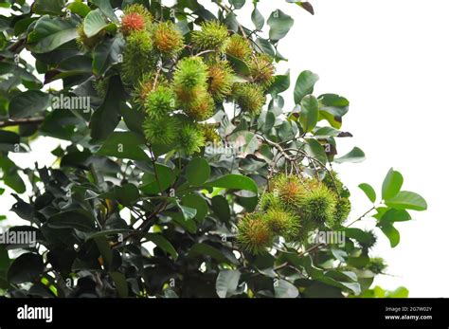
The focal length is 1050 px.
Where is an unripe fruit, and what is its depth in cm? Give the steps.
Pixel: (254, 234)
Edges: (246, 214), (261, 252)
Span in the image = √((261 - 246)² + (252 - 214)²) = 41 px
Real span ≈ 5.8 cm
Depth = focal length × real span / span in the image = 1050 × 5.8 / 41 = 148.5 cm
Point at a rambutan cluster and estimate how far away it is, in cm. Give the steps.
Pixel: (294, 211)
Edges: (238, 232), (344, 189)
Span in the image = √((344 - 238)² + (232 - 189)²) = 114 px
Real span ≈ 16.1 cm
Depth = focal length × real span / span in the image = 1050 × 16.1 / 114 = 148.3 cm
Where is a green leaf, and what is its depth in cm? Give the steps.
Pixel: (108, 111)
Edges: (98, 138), (119, 78)
Span in the image = √((119 - 98)² + (138 - 78)²) = 64 px
Real span ≈ 9.4 cm
Depth = focal length × real span / span in the image = 1050 × 9.4 / 64 = 154.2 cm
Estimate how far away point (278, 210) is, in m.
1.465
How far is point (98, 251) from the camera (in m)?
1.644
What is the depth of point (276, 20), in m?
1.723
